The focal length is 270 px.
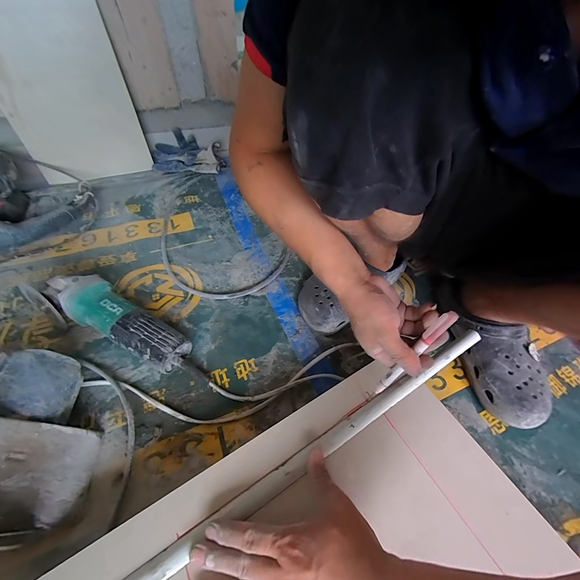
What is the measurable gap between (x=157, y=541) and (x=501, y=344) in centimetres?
51.1

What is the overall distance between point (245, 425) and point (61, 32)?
0.903 m

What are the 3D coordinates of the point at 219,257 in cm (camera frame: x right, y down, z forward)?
(-15.3, -7.2, 58.3)

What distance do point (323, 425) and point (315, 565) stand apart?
133 millimetres

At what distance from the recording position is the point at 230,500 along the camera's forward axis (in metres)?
0.289

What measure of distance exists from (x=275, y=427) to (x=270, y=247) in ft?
1.277

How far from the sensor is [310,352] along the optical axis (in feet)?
1.494

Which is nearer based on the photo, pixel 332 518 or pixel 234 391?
pixel 332 518

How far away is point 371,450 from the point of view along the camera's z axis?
0.321 m

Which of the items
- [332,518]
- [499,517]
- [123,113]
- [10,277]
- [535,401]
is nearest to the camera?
[332,518]

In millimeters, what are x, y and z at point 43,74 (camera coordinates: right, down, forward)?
(-587, -514, 634)

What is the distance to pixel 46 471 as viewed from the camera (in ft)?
0.983

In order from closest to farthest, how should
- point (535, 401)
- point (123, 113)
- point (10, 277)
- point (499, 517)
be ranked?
point (499, 517)
point (535, 401)
point (10, 277)
point (123, 113)

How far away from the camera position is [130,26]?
0.603 meters

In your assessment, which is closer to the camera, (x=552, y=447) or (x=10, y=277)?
(x=552, y=447)

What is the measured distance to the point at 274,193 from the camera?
0.329 meters

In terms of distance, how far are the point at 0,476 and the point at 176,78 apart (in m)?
0.841

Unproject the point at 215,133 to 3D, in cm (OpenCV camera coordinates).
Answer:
(-22.9, -47.7, 81.2)

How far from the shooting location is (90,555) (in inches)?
10.15

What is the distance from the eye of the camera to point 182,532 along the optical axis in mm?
272

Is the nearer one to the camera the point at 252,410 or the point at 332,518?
the point at 332,518

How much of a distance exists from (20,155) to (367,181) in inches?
34.72

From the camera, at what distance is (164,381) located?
41.5 centimetres
